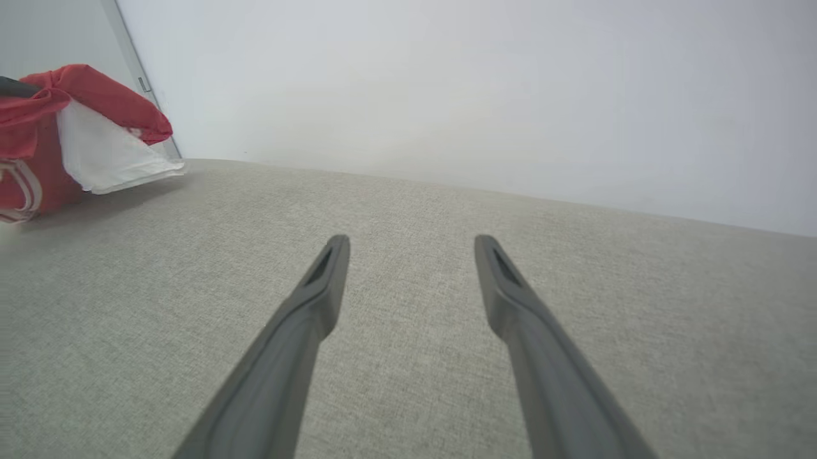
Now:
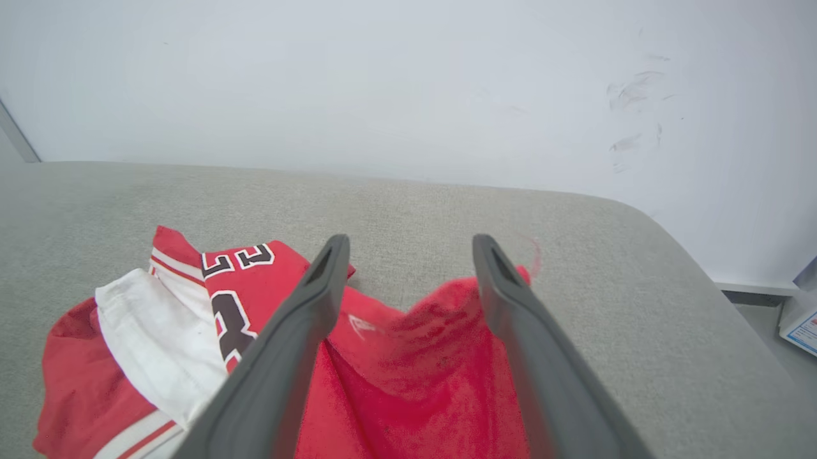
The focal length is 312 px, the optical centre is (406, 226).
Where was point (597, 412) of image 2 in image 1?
on the gripper
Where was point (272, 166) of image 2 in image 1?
[401, 178]
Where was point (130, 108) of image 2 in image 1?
[270, 113]
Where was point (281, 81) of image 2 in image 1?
[429, 86]
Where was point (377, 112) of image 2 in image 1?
[538, 121]
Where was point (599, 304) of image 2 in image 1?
out of view
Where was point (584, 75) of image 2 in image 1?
out of view
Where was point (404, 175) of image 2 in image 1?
[558, 198]
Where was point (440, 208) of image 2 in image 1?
[677, 248]
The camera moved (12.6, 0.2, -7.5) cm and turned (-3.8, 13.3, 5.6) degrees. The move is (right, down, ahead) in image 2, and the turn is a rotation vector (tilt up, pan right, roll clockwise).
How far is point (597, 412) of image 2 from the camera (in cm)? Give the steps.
Same point in image 1: it moves with the camera, so can't triangulate
Estimated depth ~ 5.4 cm
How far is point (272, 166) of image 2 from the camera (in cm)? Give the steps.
Same point in image 1: (401, 178)
Lens distortion: small
With the camera's turn undone = (401, 178) rotated by (3.8, -13.3, -5.6) degrees = (320, 159)
Parallax in x = 320 - 272 = 48 px
Pixels from centre = 320 - 406 = -86 px
Depth = (focal length * move right - pixels from centre * move ahead) / parallax = (312 * 12.6 - (-86) * (-7.5)) / 48 = (3931.2 - 645) / 48 = 3286.2 / 48 = 68.5 cm
